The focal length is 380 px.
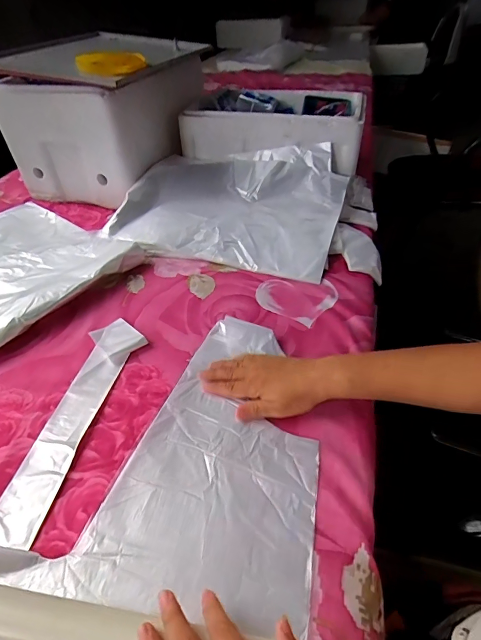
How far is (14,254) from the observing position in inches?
26.83

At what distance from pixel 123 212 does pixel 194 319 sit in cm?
28.7

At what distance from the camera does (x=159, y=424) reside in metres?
0.439

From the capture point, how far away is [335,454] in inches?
15.93

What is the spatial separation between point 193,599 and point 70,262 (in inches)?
21.32

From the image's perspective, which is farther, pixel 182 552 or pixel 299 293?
pixel 299 293

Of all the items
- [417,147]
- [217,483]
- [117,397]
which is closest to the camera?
[217,483]

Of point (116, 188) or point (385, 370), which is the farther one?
point (116, 188)

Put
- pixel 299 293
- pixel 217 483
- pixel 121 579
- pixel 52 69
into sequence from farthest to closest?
pixel 52 69, pixel 299 293, pixel 217 483, pixel 121 579

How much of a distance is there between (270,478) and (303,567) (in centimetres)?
8.3

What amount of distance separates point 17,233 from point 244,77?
1.571 m

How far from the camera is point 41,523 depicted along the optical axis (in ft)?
1.202

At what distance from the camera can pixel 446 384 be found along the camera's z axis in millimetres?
379

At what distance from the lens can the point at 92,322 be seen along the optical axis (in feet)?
1.859

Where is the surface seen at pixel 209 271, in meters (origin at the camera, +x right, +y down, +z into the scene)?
(-0.053, -0.084, 0.653)

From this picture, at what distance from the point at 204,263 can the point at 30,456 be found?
388 millimetres

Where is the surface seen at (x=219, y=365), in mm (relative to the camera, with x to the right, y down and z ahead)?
(-28, 59, 489)

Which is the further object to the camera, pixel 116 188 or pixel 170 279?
pixel 116 188

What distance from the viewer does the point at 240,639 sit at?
0.848 ft

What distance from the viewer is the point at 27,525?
0.363 m

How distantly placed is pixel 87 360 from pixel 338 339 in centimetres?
34.0

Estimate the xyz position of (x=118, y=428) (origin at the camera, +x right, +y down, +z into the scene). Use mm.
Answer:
(-140, 126, 438)

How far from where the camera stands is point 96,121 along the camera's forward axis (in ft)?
2.246
